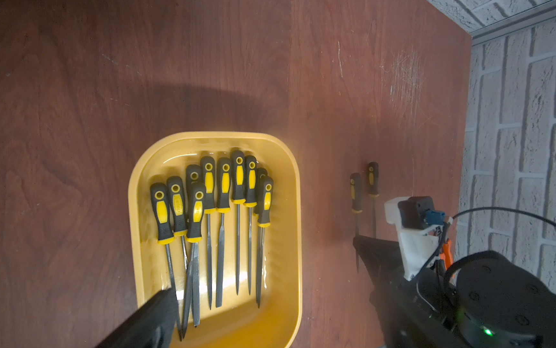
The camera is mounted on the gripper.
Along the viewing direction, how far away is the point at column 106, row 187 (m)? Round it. ~0.22 m
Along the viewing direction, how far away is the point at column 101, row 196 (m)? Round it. ~0.22 m
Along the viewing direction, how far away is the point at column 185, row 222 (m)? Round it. ~0.24 m
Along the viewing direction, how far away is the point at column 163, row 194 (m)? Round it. ~0.23 m
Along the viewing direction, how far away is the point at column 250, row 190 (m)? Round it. ~0.28 m
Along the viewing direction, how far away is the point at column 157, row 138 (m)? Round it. ~0.24 m
